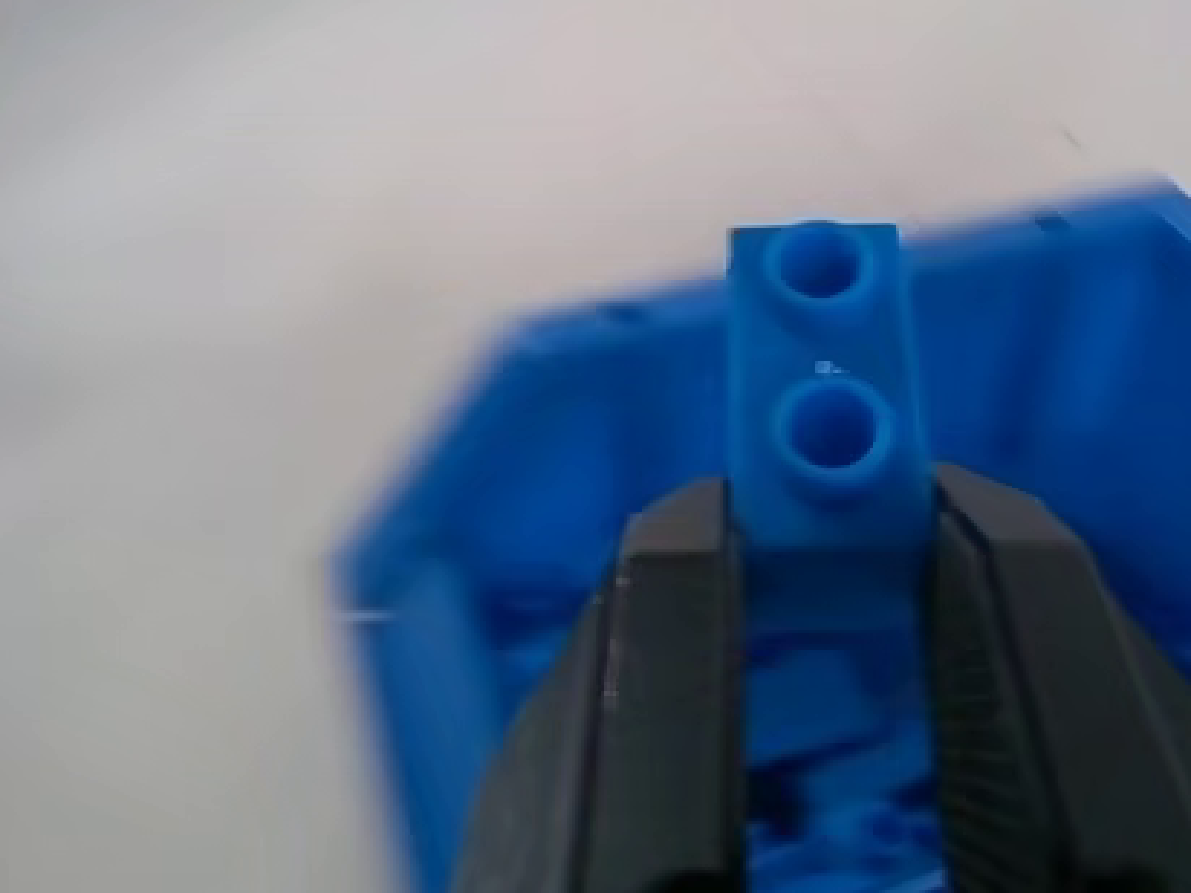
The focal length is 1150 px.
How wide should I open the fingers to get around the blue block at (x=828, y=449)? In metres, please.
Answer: Around 0.016 meters.
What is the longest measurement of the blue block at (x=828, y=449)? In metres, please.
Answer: Around 0.036 meters.
